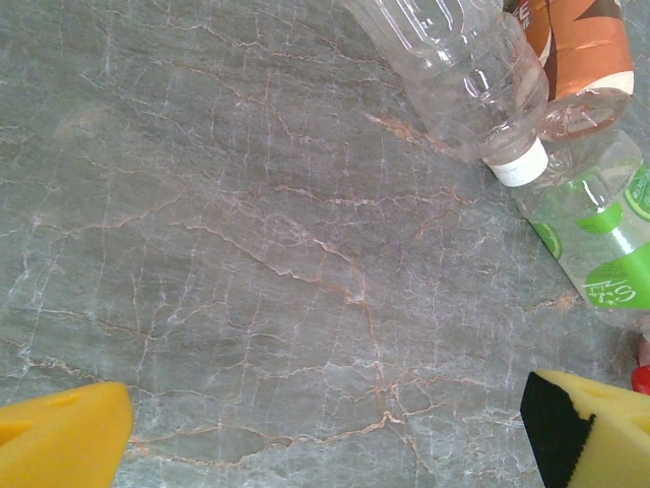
Turned upside down by a half turn, would the image show the orange-brown bottle at (576, 36) in its right half?
Answer: no
If the hand sits mid-frame, which side of it, left or right, has less room to spare because of the white cap at (526, 168)?
Answer: right
In a right-to-left scan of the image, is the white cap at (526, 168) met after or before the midpoint?
Answer: before
Scanning the photo from its right edge to its left, does the centre come before or after the orange-brown bottle at (576, 36)?
Answer: after
